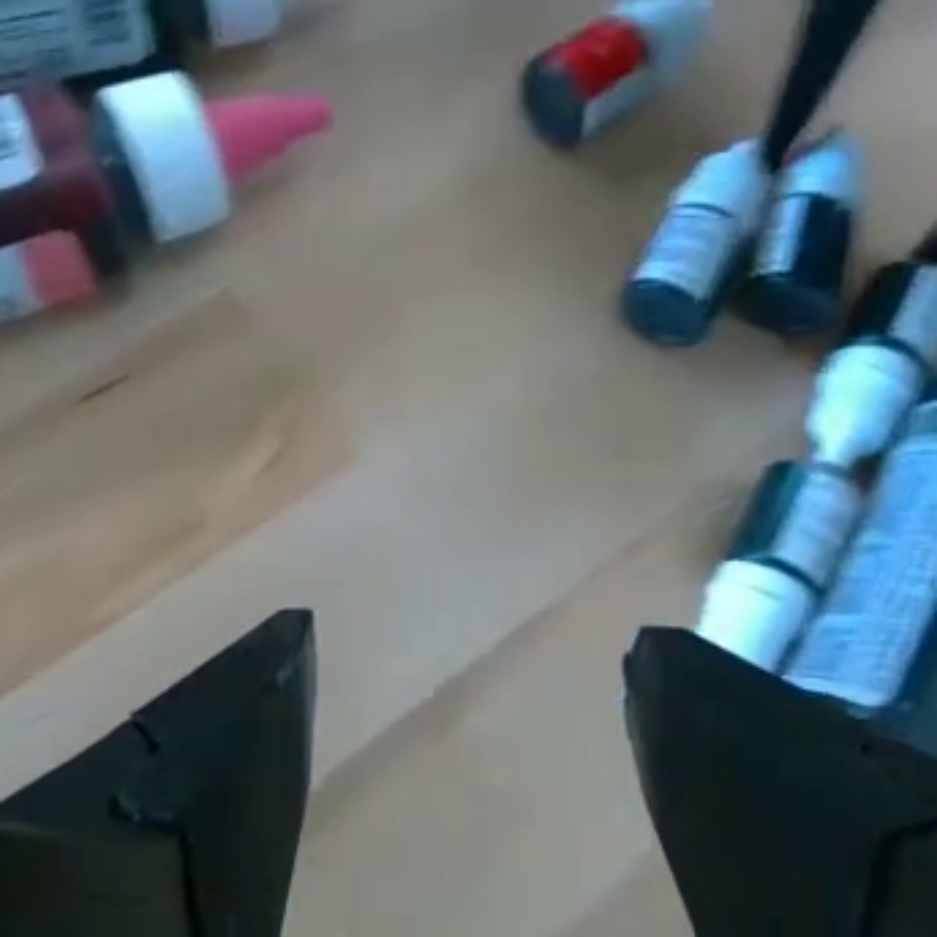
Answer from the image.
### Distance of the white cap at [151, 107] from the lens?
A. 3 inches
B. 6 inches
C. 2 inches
B

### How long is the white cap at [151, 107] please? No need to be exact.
1 inch

